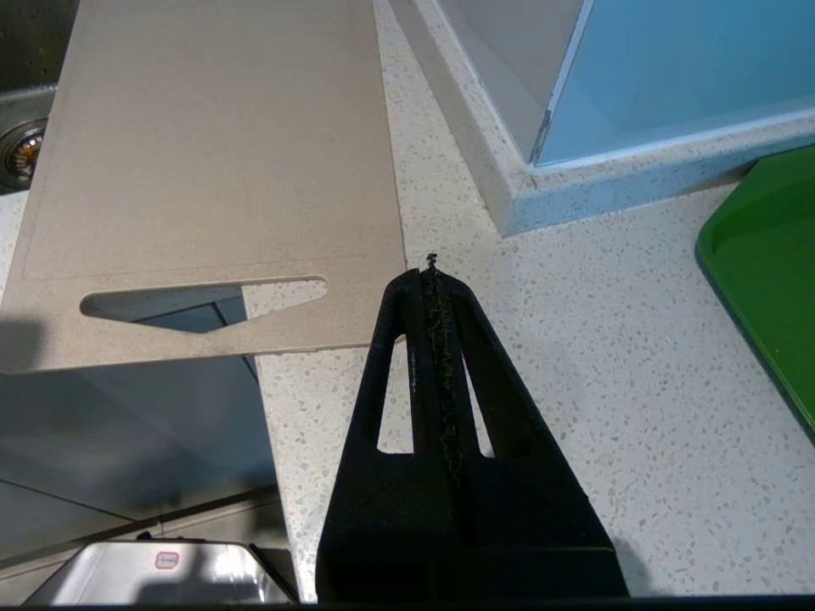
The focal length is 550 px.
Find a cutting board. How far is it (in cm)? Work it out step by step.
Pixel: (216, 179)
Edge pixels: (33, 188), (391, 160)
Size in the image = √((391 − 33)² + (188 − 160)²) = 359 px
Actual size ≈ 24.4 cm
Distance = focal length × actual size / size in the image = 550 × 24.4 / 359 = 37.4 cm
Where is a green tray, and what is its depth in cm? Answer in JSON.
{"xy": [808, 236], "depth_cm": 35.1}
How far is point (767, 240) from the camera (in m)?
0.349
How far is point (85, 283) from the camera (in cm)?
33.8
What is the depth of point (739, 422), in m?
0.299
